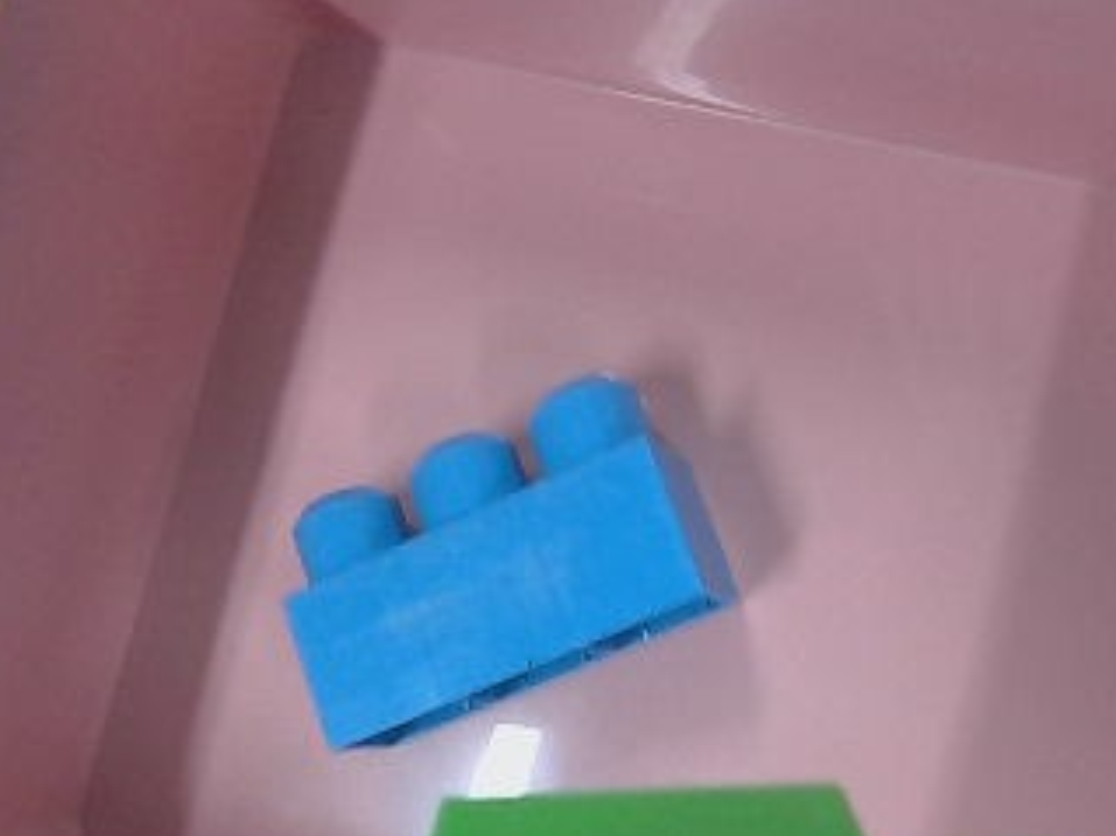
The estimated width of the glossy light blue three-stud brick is 5.6 centimetres.
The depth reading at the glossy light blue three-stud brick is 33.8 centimetres.
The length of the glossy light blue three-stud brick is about 9.2 centimetres.
